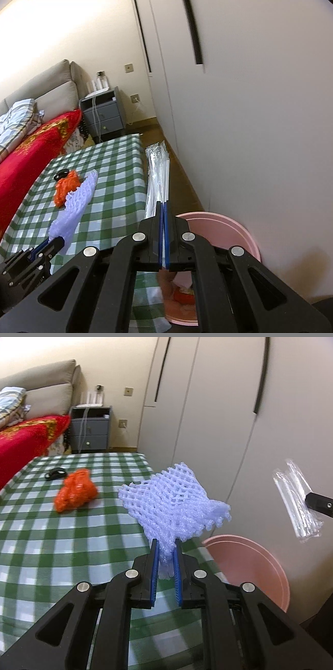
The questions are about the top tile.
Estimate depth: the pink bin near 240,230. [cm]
28.8 cm
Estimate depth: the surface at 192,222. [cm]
35.0 cm
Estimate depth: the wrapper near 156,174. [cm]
14.4 cm
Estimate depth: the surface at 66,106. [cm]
109.2 cm
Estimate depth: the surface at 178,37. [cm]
34.7 cm
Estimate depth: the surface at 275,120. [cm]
15.7 cm
